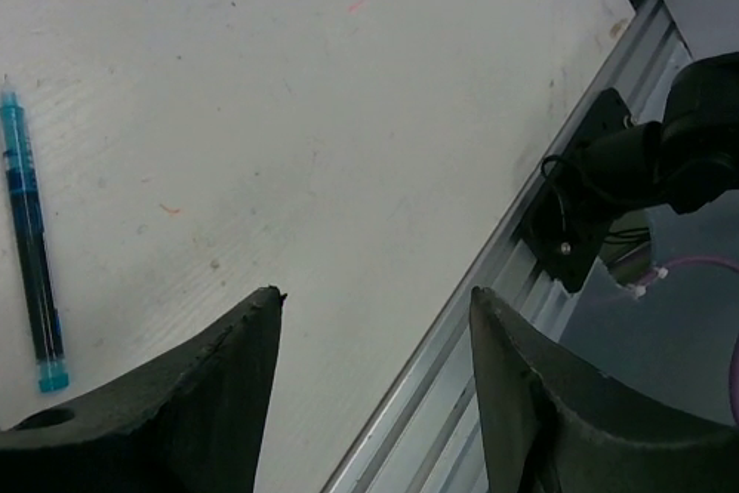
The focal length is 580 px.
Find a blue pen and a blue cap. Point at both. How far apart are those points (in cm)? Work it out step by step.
Blue pen: pixel (18, 162), depth: about 21.9 cm
Blue cap: pixel (52, 372), depth: about 21.4 cm
Gap in the image plane: about 8.1 cm
Depth gap = 21.9 - 21.4 = 0.5 cm
Straight-line distance = sqrt(gap in the image plane^2 + depth gap^2) = sqrt(8.1^2 + 0.5^2) = 8.1 cm
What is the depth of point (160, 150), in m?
0.262
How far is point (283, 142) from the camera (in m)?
0.305
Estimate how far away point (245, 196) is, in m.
0.285
